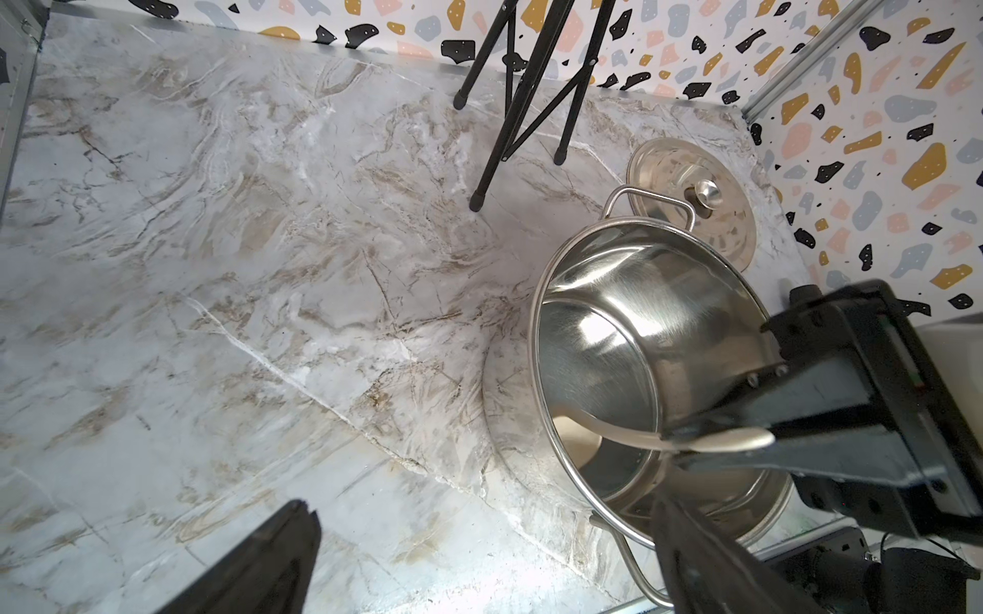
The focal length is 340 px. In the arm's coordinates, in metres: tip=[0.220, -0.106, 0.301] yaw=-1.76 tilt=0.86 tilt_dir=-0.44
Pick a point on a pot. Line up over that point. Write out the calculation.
Pot: pixel (646, 316)
Spot straight below the gripper: (406, 472)
Offset right in the image: about 0.286 m
Offset up in the image: about 0.172 m
Image right, in the arm's axes = (cos(yaw), sin(yaw)) = (cos(-1.76), sin(-1.76)) = (-0.188, -0.982)
Image up, in the arm's axes = (-sin(yaw), cos(yaw)) = (0.982, -0.188)
Move = offset right * image right + offset up * image up = 0.286 * (-0.188, -0.982) + 0.172 * (0.982, -0.188) = (0.115, -0.313) m
Goal = tip + move = (0.220, -0.106) + (0.115, -0.313) = (0.335, -0.419) m
Distance to move = sqrt(0.115^2 + (-0.313)^2) = 0.333 m
Lined up to begin with (within 0.02 m)? 0.333 >= 0.02, so no
